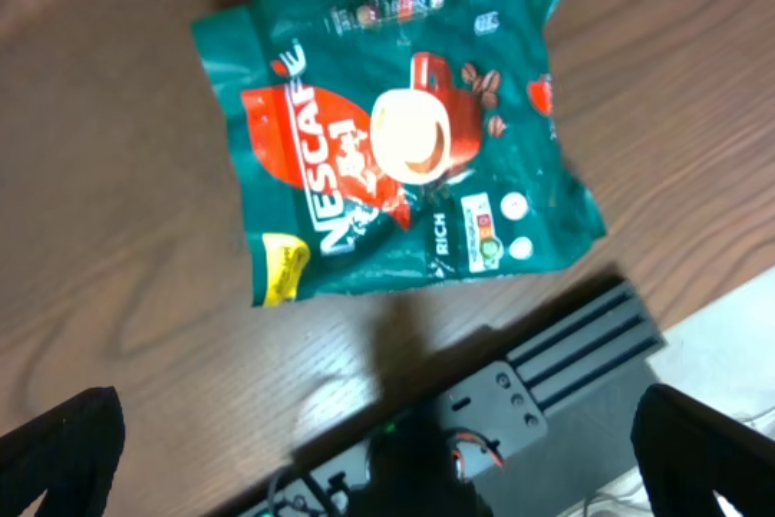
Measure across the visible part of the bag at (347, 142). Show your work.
Physical size ≈ 20.3 cm
Edge pixels: (233, 157), (550, 117)
Size in pixels = √((550 − 233)² + (157 − 117)²) = 320 px
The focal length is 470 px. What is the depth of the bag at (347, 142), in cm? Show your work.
Distance = focal length × physical size ÷ size in pixels = 470 × 20.3 ÷ 320 = 29.8 cm
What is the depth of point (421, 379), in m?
0.36
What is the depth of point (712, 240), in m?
0.34
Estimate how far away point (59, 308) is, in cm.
36.5
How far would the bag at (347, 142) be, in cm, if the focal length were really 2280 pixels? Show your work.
Distance = focal length × physical size ÷ size in pixels = 2280 × 20.3 ÷ 320 = 144.6 cm
